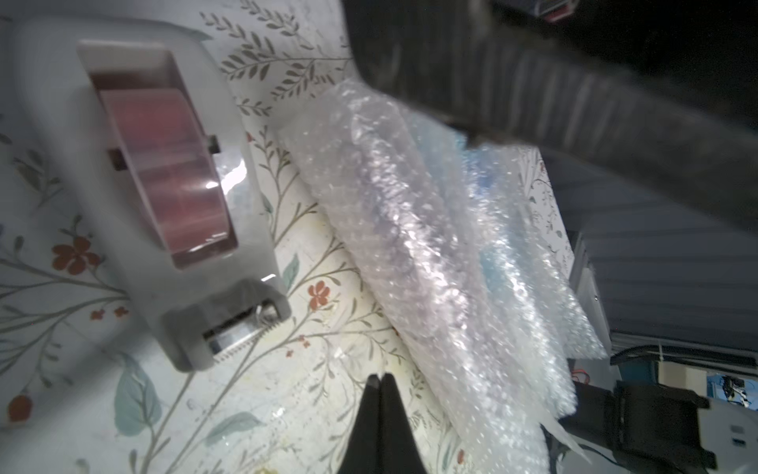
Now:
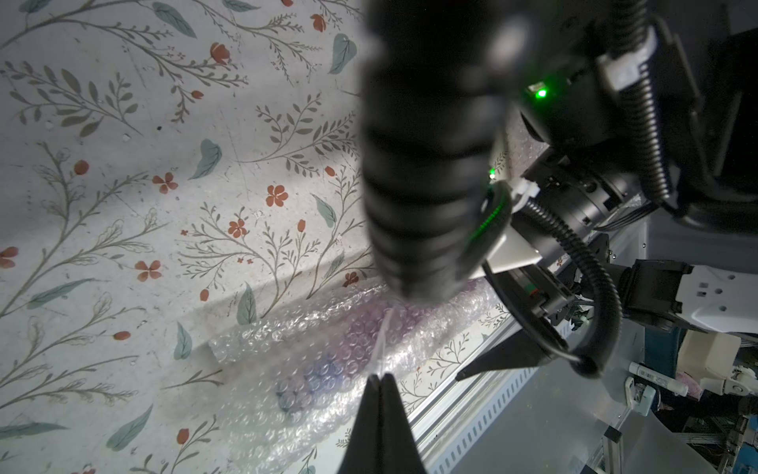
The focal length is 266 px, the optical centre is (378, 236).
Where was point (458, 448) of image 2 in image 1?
out of view
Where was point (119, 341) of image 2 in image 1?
out of view
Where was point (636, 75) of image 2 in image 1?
moved
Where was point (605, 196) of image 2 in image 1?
moved
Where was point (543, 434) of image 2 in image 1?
out of view
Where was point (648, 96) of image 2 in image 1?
moved
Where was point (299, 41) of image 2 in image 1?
out of view
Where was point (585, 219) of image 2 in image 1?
moved
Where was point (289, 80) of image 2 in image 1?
out of view
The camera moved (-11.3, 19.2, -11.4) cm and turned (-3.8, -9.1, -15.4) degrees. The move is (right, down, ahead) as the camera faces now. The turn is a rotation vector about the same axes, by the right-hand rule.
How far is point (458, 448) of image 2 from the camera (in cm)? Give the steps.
Match in image 1: out of view, so can't triangulate
Depth ≈ 36.2 cm
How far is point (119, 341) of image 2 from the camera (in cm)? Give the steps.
Match in image 1: out of view, so can't triangulate
Depth ≈ 17.1 cm
